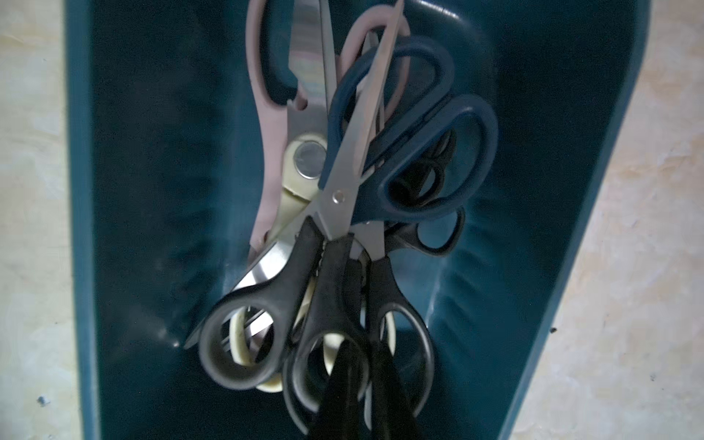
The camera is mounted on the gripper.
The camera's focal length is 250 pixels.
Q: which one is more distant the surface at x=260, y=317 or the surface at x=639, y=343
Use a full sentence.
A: Of the surface at x=260, y=317 and the surface at x=639, y=343, the one with the larger depth is the surface at x=639, y=343.
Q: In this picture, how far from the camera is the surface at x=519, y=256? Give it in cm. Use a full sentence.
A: The range from the camera to the surface at x=519, y=256 is 11.3 cm.
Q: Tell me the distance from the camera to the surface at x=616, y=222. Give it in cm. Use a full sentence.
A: The surface at x=616, y=222 appears at a camera distance of 17.8 cm.
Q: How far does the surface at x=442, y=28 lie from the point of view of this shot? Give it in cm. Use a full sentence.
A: The depth at the surface at x=442, y=28 is 12.8 cm.
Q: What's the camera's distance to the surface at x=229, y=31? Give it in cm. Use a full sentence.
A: In this image, the depth of the surface at x=229, y=31 is roughly 11.1 cm.
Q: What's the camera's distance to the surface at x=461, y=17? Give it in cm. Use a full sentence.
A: The distance from the camera to the surface at x=461, y=17 is 12.6 cm.
